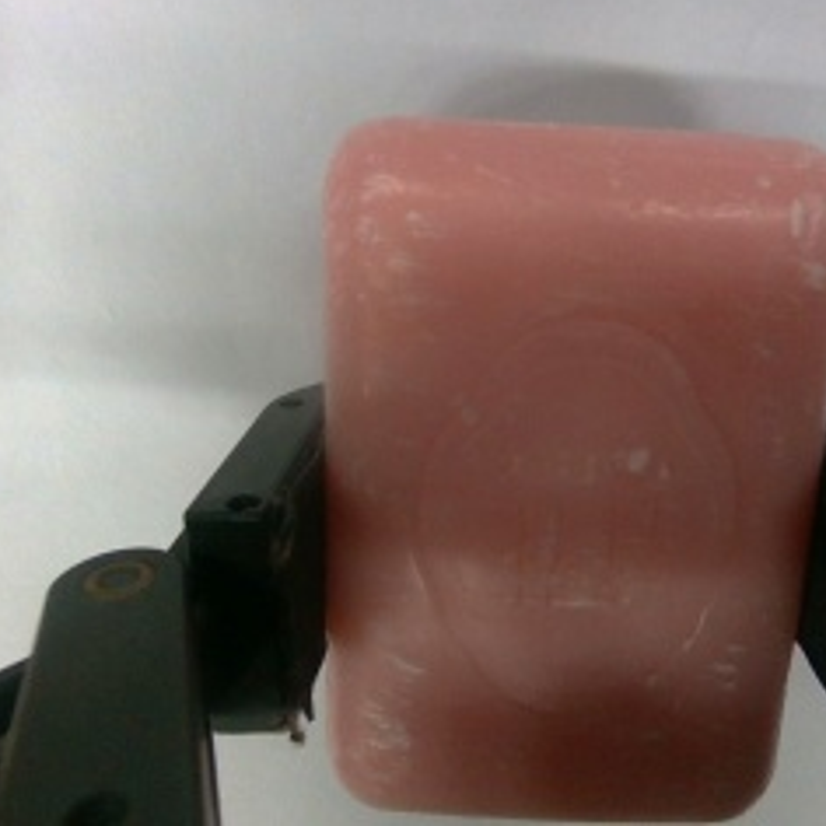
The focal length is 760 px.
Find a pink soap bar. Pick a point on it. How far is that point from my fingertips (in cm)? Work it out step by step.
Where the fingertips would meet: pixel (534, 464), depth ~ 11.2 cm
Pink soap bar: pixel (586, 274), depth ~ 6.2 cm
Ahead = object depth - fingertip depth = 6.2 - 11.2 = -5.0 cm
Right of the fingertips ~ 0.0 cm
Down from the fingertips ~ -1.9 cm
Distance = sqrt(ahead**2 + right**2 + down**2) = sqrt((-5.0)**2 + 0.0**2 + (-1.9)**2) = 5.3 cm
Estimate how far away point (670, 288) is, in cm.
6.2
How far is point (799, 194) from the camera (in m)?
0.06
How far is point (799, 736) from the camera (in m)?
0.12
